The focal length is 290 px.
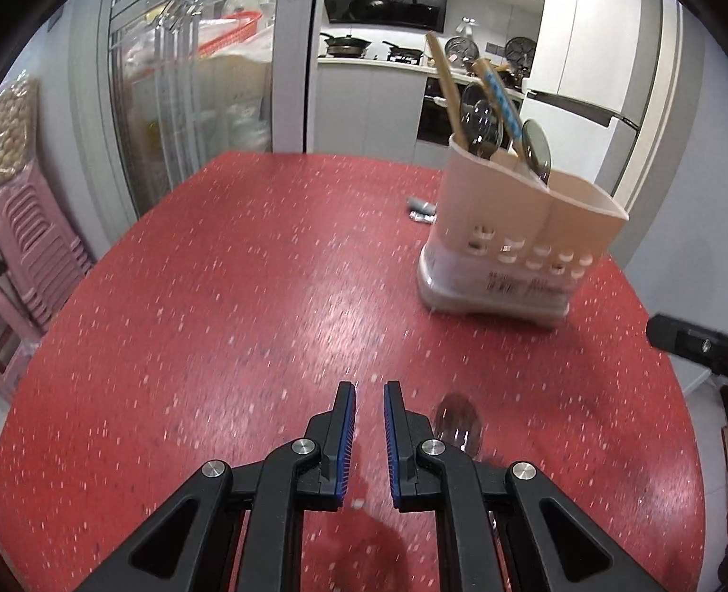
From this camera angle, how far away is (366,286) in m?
0.259

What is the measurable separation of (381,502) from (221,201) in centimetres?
39.7

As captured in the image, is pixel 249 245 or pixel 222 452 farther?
pixel 249 245

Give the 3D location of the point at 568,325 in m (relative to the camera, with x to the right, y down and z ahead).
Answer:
(0.210, 0.027, 0.248)

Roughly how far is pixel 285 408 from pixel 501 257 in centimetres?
18.5

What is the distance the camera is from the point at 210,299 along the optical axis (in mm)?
232

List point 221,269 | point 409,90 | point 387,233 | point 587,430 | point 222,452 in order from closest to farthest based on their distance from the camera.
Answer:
point 222,452 → point 587,430 → point 221,269 → point 387,233 → point 409,90

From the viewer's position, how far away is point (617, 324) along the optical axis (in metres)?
0.258

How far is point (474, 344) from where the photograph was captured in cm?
22.3

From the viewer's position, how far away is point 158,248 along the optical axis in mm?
282

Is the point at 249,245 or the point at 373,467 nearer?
the point at 373,467

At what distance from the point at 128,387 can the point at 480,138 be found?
1.073 ft

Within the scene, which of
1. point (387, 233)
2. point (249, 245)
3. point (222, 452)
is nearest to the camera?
point (222, 452)

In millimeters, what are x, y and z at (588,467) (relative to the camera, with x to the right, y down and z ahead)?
(170, 126, 143)

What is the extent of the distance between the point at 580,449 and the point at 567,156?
2.543ft

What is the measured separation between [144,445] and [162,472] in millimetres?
25

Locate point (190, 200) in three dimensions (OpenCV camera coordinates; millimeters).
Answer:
(-259, -146, 367)

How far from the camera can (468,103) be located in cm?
17.8

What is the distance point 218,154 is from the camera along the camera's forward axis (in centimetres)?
63.7

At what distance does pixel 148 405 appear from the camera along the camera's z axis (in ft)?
0.515

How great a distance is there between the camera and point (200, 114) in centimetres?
53.4

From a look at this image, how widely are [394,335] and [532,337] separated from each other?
0.425 ft
